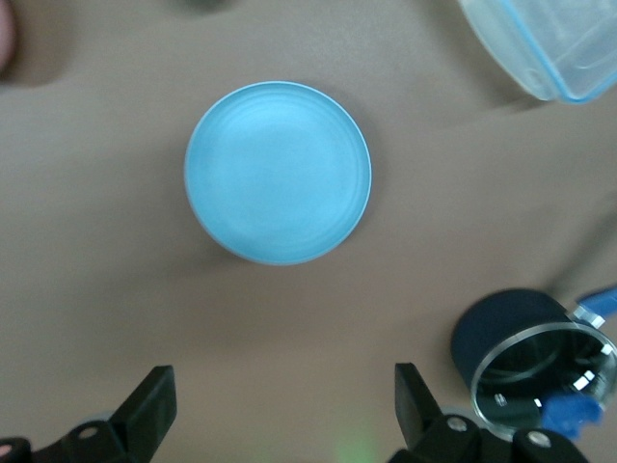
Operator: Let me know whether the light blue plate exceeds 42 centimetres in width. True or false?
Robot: False.
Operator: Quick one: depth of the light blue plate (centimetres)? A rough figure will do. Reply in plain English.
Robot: 41 centimetres.
